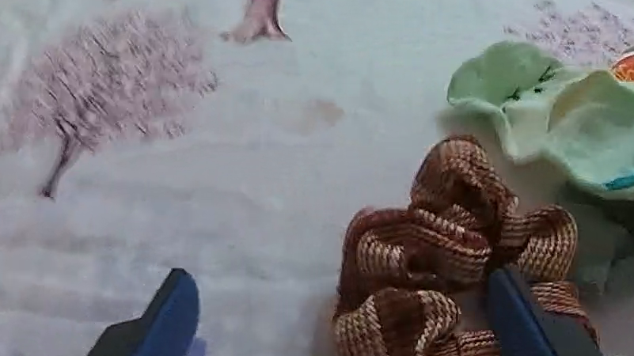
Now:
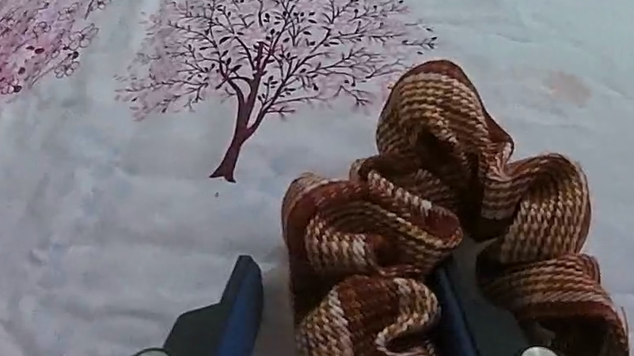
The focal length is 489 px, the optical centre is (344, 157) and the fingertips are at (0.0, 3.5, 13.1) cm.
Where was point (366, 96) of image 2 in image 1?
[152, 132]
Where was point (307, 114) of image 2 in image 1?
[109, 147]
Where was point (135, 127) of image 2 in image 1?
out of view
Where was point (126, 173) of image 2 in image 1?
out of view
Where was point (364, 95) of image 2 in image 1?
[151, 131]
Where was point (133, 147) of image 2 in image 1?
out of view
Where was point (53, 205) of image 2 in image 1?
out of view
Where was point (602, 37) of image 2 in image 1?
[373, 65]
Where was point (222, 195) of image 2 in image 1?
[45, 207]
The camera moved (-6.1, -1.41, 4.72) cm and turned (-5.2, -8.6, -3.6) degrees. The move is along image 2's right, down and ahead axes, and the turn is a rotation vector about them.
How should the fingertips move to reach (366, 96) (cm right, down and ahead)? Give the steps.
Match in image 1: (152, 132)
Lens distortion: too large to triangulate
Depth ~ 17.1 cm
Right of the camera = (x - centre x) * depth / focal length = (366 - 344) * 17.1 / 489 = 0.8 cm
Down from the camera = (y - centre y) * depth / focal length = (96 - 157) * 17.1 / 489 = -2.1 cm
Offset = (right, down, depth) - fingertips = (0.8, -2.1, 17.1) - (0.0, 3.5, 13.1) = (0.8, -5.6, 4.0) cm
Between the fingers? no
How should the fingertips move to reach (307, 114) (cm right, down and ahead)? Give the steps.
Match in image 1: (109, 147)
Lens distortion: too large to triangulate
Depth ~ 16.6 cm
Right of the camera = (x - centre x) * depth / focal length = (307 - 344) * 16.6 / 489 = -1.3 cm
Down from the camera = (y - centre y) * depth / focal length = (114 - 157) * 16.6 / 489 = -1.5 cm
Offset = (right, down, depth) - fingertips = (-1.3, -1.5, 16.6) - (0.0, 3.5, 13.1) = (-1.3, -5.0, 3.5) cm
Between the fingers? no
